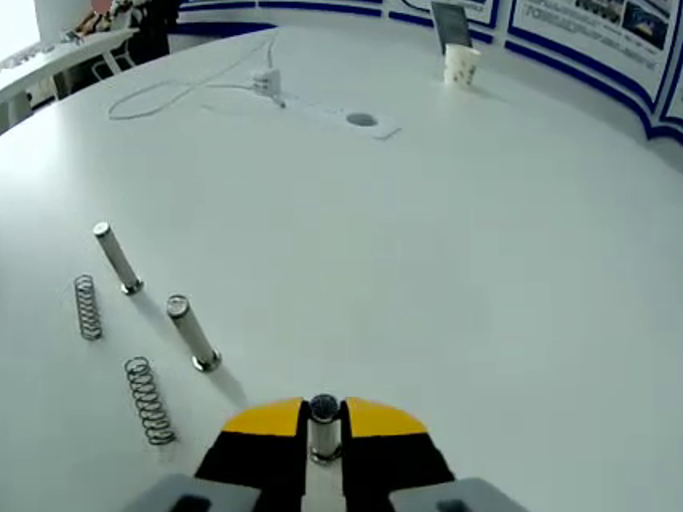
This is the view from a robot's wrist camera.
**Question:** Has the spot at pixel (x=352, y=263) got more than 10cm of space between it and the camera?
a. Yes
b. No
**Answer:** a. Yes

